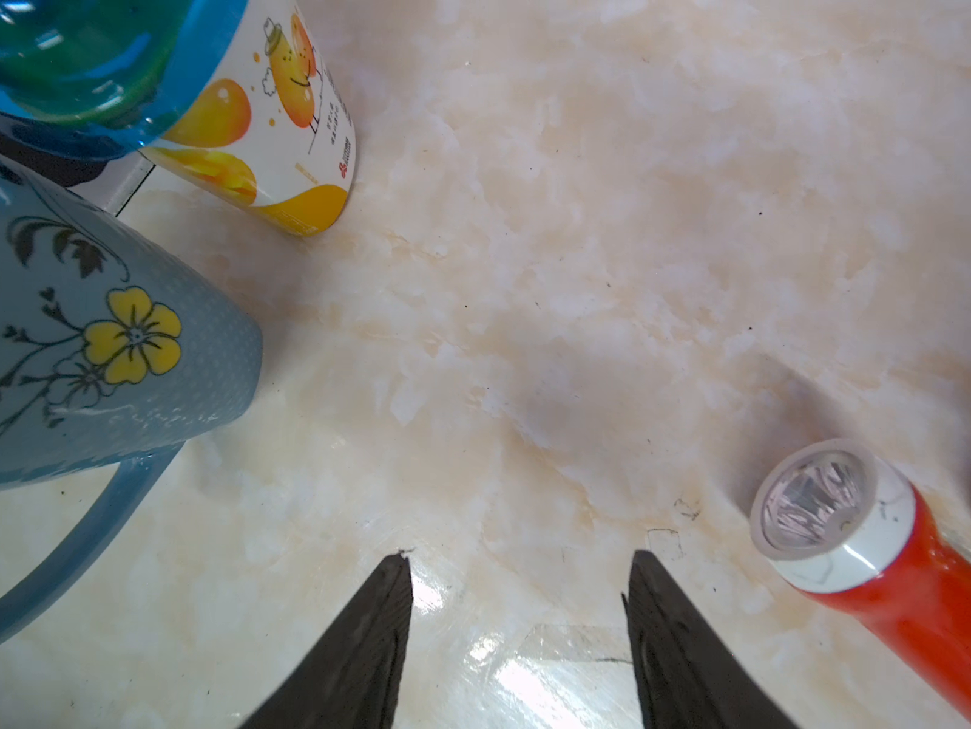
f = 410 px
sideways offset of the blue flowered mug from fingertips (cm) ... left 10
